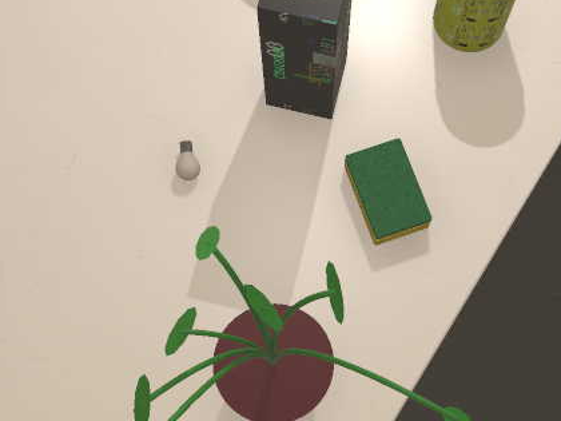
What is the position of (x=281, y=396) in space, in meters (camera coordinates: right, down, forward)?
(0.001, 0.151, 0.818)

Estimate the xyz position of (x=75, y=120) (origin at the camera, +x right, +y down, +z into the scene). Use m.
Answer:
(-0.198, -0.087, 0.991)

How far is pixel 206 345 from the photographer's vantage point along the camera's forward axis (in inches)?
36.32

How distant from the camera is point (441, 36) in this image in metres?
0.998

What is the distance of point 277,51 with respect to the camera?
2.860ft

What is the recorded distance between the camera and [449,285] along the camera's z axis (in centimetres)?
93.3

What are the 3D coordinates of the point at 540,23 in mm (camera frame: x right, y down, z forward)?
(263, -189, 1011)

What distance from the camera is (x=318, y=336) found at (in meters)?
0.832

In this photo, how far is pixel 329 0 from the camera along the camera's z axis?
807 mm

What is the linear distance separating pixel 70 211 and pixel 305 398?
0.303 meters

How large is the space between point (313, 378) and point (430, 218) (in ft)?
0.656

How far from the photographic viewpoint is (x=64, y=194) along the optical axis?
969mm

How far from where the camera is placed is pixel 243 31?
3.333 ft

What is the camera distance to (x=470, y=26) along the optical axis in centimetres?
94.6
